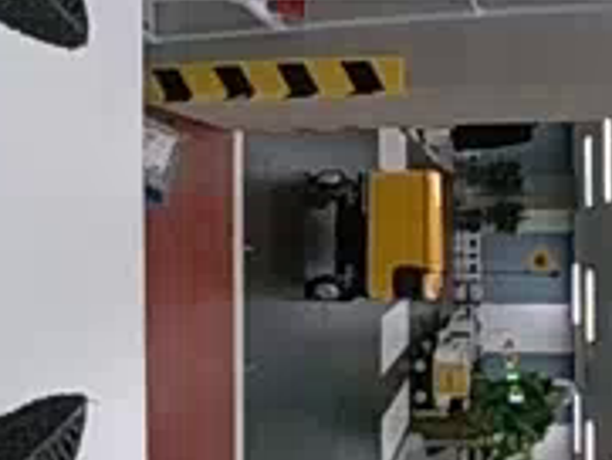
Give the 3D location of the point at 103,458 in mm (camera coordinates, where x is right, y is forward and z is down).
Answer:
(-133, 500, 151)

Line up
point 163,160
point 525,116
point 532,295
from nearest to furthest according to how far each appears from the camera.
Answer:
1. point 163,160
2. point 525,116
3. point 532,295

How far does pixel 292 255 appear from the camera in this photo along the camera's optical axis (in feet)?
13.028

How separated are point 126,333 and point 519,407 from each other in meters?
9.065

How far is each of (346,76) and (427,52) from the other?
0.776 ft

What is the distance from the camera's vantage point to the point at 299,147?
13.352 ft

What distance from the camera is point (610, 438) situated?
326.57 inches

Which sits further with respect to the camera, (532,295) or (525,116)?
(532,295)

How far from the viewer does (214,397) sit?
2879mm

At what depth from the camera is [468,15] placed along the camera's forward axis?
5.974ft

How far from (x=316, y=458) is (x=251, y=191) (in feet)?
6.226

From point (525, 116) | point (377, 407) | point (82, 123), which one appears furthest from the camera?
point (377, 407)

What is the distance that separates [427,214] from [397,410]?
4.026m

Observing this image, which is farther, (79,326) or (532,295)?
(532,295)

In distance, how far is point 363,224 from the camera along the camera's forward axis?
4195mm

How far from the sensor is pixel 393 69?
6.588 ft

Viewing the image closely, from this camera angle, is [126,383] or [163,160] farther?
[163,160]

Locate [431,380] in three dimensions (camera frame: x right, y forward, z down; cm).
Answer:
(153.7, 884.1, 183.0)

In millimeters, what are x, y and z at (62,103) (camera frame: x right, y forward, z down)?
(-145, 455, -77)

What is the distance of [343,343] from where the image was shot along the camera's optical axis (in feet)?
16.797

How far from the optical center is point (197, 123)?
2746mm

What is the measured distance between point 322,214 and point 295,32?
2.575 meters

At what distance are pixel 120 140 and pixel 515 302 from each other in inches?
367.14
